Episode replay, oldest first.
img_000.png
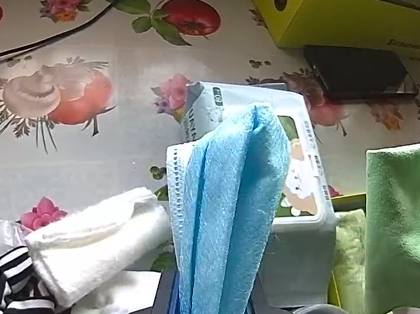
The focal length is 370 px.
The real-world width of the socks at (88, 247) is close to 0.046 metres.
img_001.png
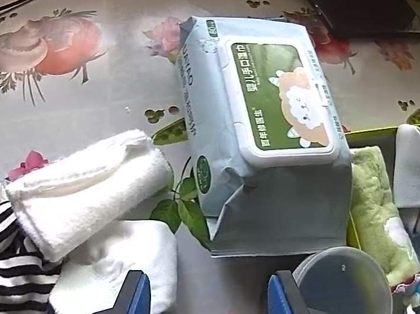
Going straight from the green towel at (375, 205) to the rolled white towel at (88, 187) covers 0.187 metres.
